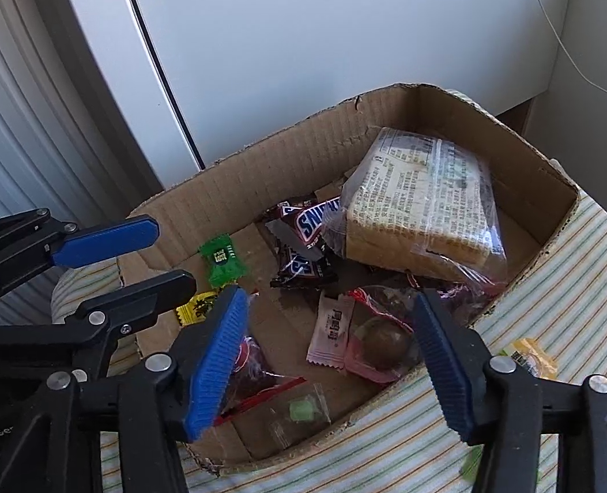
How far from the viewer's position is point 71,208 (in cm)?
40.2

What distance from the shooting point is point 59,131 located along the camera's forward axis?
32.3 cm

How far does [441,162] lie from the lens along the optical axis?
202 millimetres

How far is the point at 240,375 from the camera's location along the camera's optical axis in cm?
17.6

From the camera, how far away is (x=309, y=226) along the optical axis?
0.212 m

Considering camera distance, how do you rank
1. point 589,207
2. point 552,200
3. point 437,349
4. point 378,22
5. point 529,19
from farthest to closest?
point 529,19
point 378,22
point 589,207
point 552,200
point 437,349

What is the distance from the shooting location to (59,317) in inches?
9.53

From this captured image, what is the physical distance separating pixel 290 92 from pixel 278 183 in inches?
4.11

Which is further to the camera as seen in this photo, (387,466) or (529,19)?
(529,19)

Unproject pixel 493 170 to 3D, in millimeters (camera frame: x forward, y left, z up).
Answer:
(228, -139, 53)

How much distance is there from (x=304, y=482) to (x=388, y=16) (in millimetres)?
377

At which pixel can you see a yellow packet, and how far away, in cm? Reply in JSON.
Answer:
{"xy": [532, 358], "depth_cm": 16.5}

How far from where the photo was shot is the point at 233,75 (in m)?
0.262

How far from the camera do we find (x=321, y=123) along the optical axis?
243 millimetres

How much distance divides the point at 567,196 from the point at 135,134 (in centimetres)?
31.4

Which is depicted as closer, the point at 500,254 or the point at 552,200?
the point at 500,254

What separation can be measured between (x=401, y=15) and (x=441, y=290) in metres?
0.272

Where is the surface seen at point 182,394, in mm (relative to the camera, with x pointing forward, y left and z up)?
(76, 29, -36)
